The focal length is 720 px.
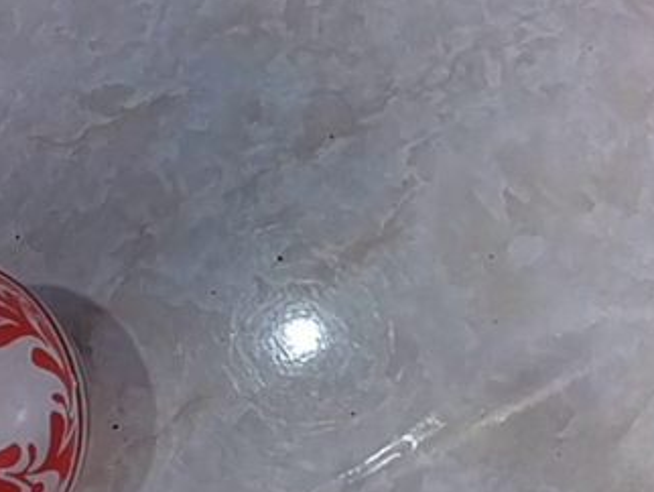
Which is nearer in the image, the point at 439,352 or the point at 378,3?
the point at 439,352

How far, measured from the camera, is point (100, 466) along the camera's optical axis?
29.5 centimetres

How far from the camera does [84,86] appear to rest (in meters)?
0.327

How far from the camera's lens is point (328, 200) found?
30.4 centimetres

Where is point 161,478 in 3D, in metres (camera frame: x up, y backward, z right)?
(-0.099, -0.291, -0.071)

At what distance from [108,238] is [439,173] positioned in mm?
148

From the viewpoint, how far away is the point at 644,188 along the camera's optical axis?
0.949ft

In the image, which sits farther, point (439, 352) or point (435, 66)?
point (435, 66)

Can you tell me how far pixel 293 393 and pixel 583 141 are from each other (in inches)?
6.44

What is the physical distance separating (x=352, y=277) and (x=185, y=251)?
73 millimetres

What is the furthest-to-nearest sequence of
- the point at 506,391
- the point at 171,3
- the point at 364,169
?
the point at 171,3
the point at 364,169
the point at 506,391

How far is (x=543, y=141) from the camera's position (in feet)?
0.977

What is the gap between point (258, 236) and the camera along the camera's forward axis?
0.998 feet

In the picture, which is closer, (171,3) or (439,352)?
(439,352)

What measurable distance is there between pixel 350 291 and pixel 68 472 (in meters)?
0.134

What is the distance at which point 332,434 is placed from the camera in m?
0.287

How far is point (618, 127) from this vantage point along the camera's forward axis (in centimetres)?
29.5

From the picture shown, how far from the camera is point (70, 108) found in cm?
32.5

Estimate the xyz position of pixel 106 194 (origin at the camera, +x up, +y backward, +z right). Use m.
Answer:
(0.023, -0.316, -0.100)

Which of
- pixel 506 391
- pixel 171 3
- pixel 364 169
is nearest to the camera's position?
pixel 506 391

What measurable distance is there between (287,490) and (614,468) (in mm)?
135

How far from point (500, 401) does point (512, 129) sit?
116 mm

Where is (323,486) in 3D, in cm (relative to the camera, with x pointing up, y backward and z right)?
(-9.8, -28.3, -0.2)
